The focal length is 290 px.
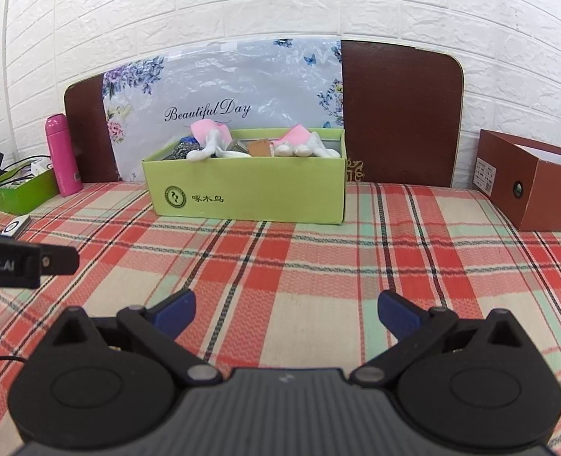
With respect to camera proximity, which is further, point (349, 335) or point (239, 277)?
point (239, 277)

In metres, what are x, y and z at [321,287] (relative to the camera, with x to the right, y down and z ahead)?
(0.040, 0.058, 0.271)

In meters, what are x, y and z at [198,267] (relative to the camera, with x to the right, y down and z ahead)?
(-0.090, 0.043, 0.302)

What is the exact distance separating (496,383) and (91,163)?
75.7 centimetres

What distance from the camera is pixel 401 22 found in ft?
1.135

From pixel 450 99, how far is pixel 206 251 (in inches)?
17.42

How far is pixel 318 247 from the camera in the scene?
1.071ft

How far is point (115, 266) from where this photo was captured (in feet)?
1.008

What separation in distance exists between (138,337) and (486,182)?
518 mm

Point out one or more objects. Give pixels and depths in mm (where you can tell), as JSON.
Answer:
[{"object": "headboard", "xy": [399, 115], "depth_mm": 411}, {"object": "open brown box", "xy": [534, 188]}]

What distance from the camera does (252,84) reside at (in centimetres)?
42.8

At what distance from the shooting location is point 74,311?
7.2 cm

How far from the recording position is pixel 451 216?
1.153ft

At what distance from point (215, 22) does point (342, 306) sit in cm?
48.9

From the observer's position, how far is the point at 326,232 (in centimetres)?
34.9

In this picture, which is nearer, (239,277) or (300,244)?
(239,277)

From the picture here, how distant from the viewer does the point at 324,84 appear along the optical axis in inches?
16.13

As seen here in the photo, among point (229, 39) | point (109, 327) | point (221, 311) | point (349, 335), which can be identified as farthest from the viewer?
point (229, 39)
